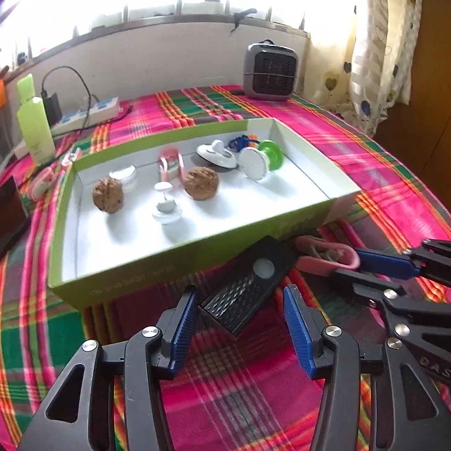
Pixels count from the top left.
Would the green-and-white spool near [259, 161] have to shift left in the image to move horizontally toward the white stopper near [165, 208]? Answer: yes
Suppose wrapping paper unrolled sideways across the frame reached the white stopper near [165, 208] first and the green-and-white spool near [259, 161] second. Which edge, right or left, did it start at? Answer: left
